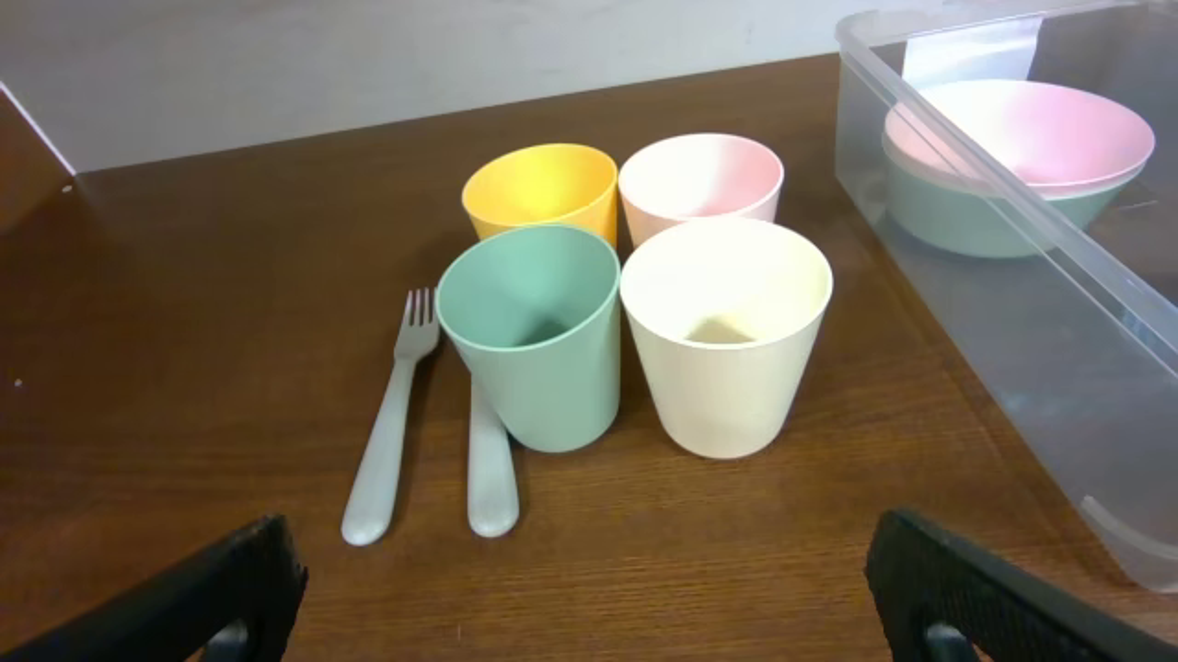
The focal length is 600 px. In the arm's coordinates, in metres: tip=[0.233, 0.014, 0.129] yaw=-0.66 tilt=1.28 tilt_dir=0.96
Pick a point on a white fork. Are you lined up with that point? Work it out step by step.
White fork: at (374, 488)
Going straight down, the gripper lands: below the picture
Error right in the picture ≈ -0.118 m
Error up in the picture ≈ 0.103 m
Picture right, in the arm's axes = (cos(yaw), sin(yaw)) = (cos(-0.66), sin(-0.66)) = (0.790, -0.613)
Picture up, in the arm's axes = (-sin(yaw), cos(yaw)) = (0.613, 0.790)
Move = error right × picture right + error up × picture up = -0.118 × (0.790, -0.613) + 0.103 × (0.613, 0.790) = (-0.030, 0.154) m
New position = tip + move = (0.233, 0.014) + (-0.030, 0.154) = (0.203, 0.168) m
Distance to move = √((-0.030)² + 0.154²) = 0.157 m
Lined up (within 0.02 m)? 0.157 ≥ 0.02, so no
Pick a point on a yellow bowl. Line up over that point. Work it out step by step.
Yellow bowl: at (549, 182)
Going straight down, the gripper lands: below the picture
Error right in the picture ≈ -0.035 m
Error up in the picture ≈ 0.252 m
Picture right, in the arm's axes = (cos(yaw), sin(yaw)) = (cos(-0.66), sin(-0.66)) = (0.790, -0.613)
Picture up, in the arm's axes = (-sin(yaw), cos(yaw)) = (0.613, 0.790)
Move = error right × picture right + error up × picture up = -0.035 × (0.790, -0.613) + 0.252 × (0.613, 0.790) = (0.127, 0.221) m
New position = tip + move = (0.233, 0.014) + (0.127, 0.221) = (0.360, 0.235) m
Distance to move = √(0.127² + 0.221²) = 0.255 m
Lined up to begin with (within 0.02 m)? 0.255 ≥ 0.02, so no
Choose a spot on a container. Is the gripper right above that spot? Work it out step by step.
Container: at (1053, 309)
Going straight down, the gripper lands: below the picture
Error right in the picture ≈ 0.159 m
Error up in the picture ≈ 0.117 m
Picture right, in the arm's axes = (cos(yaw), sin(yaw)) = (cos(-0.66), sin(-0.66)) = (0.790, -0.613)
Picture up, in the arm's axes = (-sin(yaw), cos(yaw)) = (0.613, 0.790)
Move = error right × picture right + error up × picture up = 0.159 × (0.790, -0.613) + 0.117 × (0.613, 0.790) = (0.197, -0.005) m
New position = tip + move = (0.233, 0.014) + (0.197, -0.005) = (0.430, 0.009) m
Distance to move = √(0.197² + (-0.005)²) = 0.197 m
Lined up (within 0.02 m)? 0.197 ≥ 0.02, so no
